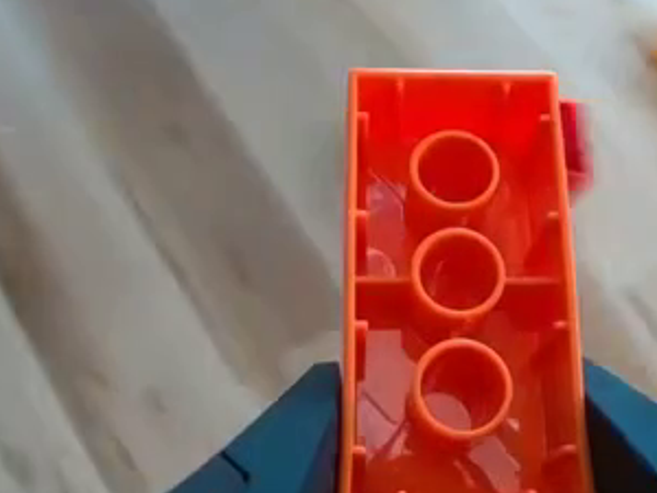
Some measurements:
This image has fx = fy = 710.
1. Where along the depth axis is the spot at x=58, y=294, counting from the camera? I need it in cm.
21.3 cm.
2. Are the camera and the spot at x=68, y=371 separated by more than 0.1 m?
Yes.
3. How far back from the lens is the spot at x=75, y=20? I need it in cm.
25.9 cm.
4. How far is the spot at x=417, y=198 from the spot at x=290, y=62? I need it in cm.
18.3 cm.
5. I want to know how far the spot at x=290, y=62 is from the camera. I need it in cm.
26.9 cm.
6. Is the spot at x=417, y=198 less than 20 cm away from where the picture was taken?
Yes.
